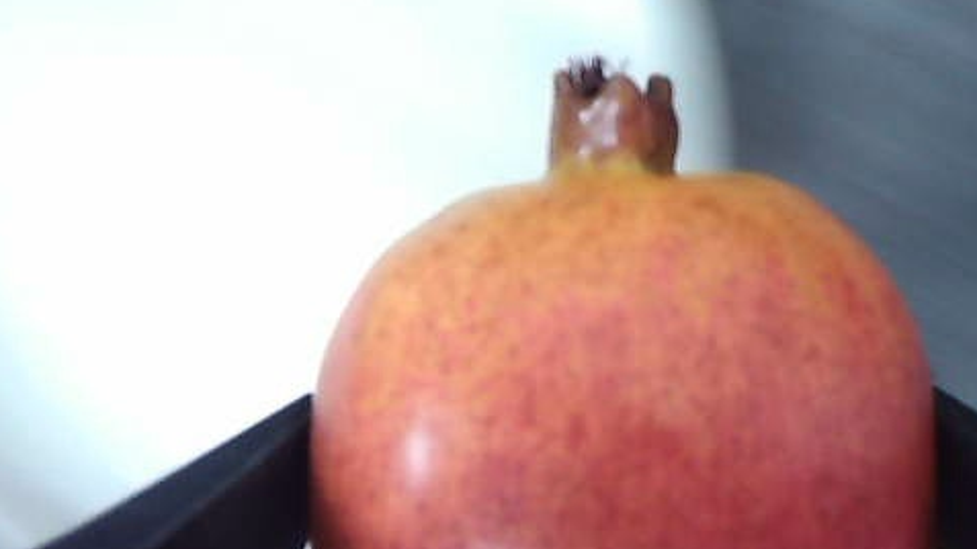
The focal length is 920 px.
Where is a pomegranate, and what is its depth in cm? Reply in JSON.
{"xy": [623, 423], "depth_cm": 8.8}
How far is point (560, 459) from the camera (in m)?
0.087
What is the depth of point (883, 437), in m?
0.097
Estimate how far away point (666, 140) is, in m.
0.111
